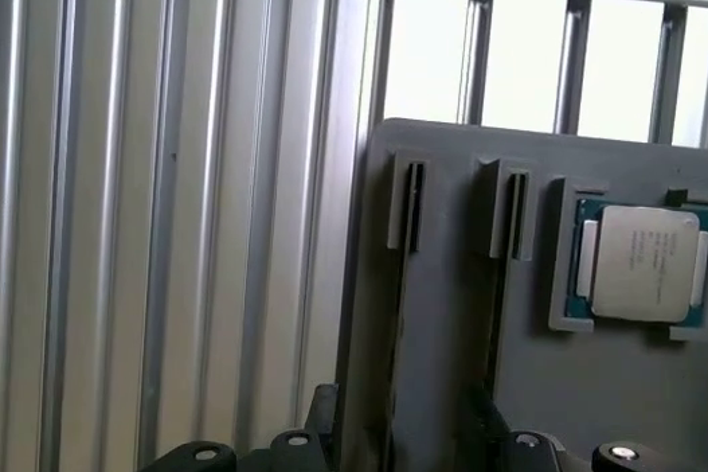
How wide is the processor chip at x=648, y=244 where the fingers would close on it in mm? A rough figure will do.
Answer:
about 38 millimetres
In this picture, how far from the camera is the processor chip at x=648, y=244 in mm? A rough figure will do.
Answer:
about 196 millimetres
